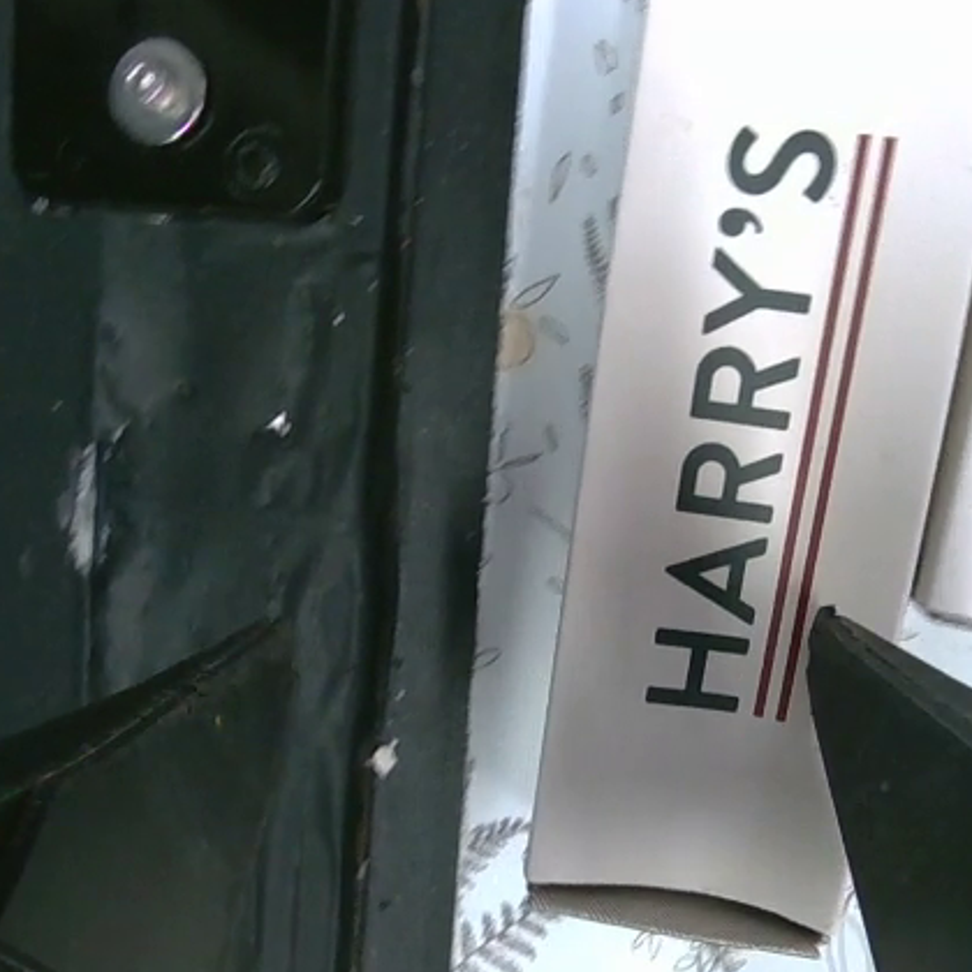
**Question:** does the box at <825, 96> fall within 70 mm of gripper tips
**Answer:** No

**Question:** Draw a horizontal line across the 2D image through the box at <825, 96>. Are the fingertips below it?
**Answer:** Yes

